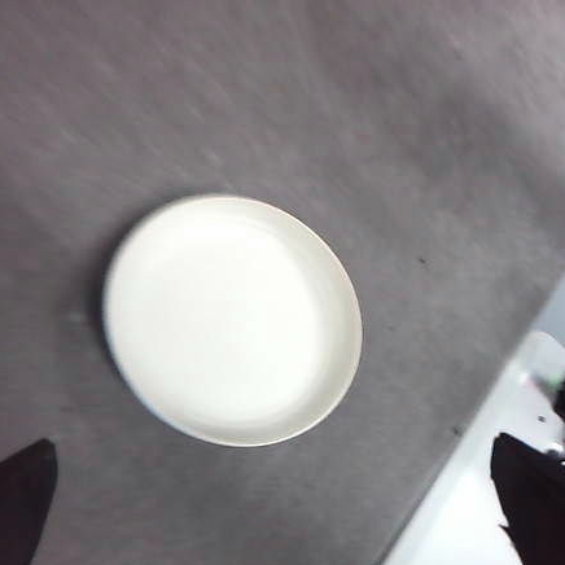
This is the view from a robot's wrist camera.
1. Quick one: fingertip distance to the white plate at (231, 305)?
I'd put it at 363 mm.
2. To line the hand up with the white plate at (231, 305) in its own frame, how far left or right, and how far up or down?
It's 39 mm to the left and 93 mm down in the gripper's frame.
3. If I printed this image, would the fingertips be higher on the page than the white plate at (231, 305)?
No.
